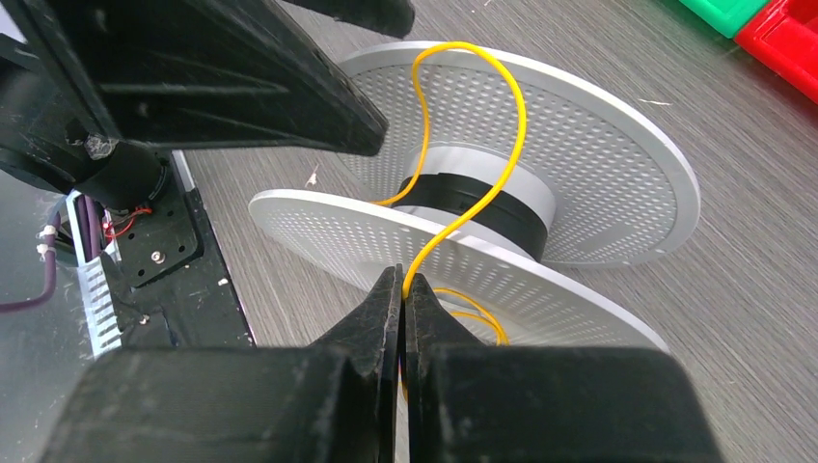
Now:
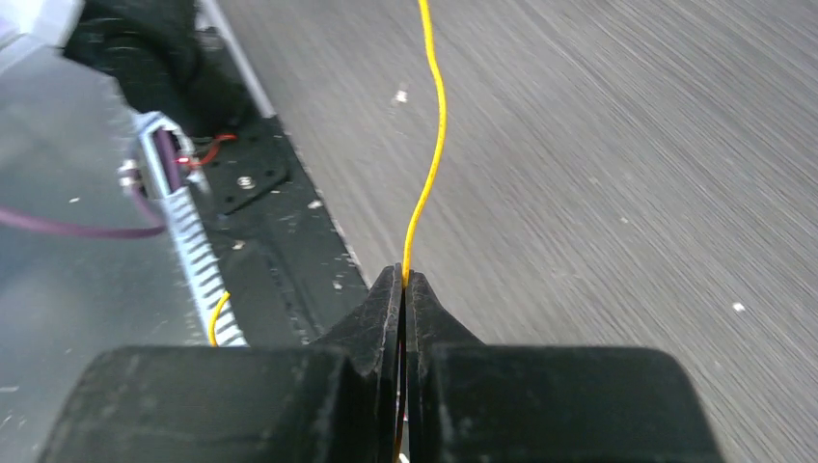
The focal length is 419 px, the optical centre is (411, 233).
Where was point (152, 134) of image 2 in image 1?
[75, 201]
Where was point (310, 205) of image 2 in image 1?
[218, 282]
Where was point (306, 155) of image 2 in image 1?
[219, 231]
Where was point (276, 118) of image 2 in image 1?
[196, 192]
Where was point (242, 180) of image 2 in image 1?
[155, 255]
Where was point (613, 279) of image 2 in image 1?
hidden
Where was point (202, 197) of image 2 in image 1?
[114, 268]
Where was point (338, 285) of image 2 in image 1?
hidden
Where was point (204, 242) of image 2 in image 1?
[112, 314]
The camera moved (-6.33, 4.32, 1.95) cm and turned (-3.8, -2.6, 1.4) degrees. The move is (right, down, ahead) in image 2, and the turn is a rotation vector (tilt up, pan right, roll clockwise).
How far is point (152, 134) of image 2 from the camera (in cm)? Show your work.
In image 1: (75, 201)
Lens distortion: small
Corrected for the turn = (75, 201) rotated by (3.8, 2.6, -1.4) degrees = (102, 182)
Parallax in x = 102 - 152 = -50 px
Pixels from centre = 102 - 411 = -309 px
Depth = (focal length * move right - pixels from centre * move ahead) / parallax = (419 * (-6.33) - (-309) * 1.95) / (-50) = (-2652.27 - (-602.55)) / (-50) = -2049.72 / (-50) = 41.0 cm
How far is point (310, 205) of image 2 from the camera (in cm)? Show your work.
In image 1: (218, 282)
Lens distortion: small
Corrected for the turn = (218, 282) rotated by (3.8, 2.6, -1.4) degrees = (243, 258)
Parallax in x = 243 - 310 = -67 px
Pixels from centre = 243 - 411 = -168 px
Depth = (focal length * move right - pixels from centre * move ahead) / parallax = (419 * (-6.33) - (-168) * 1.95) / (-67) = (-2652.27 - (-327.6)) / (-67) = -2324.67 / (-67) = 34.7 cm
